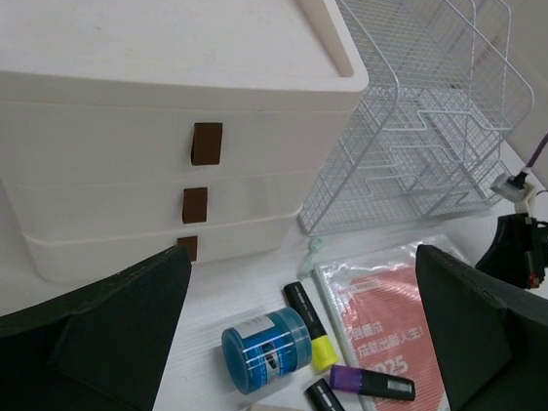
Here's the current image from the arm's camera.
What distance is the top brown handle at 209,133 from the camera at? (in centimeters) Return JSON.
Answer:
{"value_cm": 27.6}
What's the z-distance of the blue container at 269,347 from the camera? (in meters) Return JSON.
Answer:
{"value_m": 0.356}
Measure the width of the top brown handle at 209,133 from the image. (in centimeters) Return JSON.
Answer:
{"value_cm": 2.0}
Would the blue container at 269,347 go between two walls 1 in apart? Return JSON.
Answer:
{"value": false}
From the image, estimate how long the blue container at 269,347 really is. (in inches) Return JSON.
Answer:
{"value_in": 3.3}
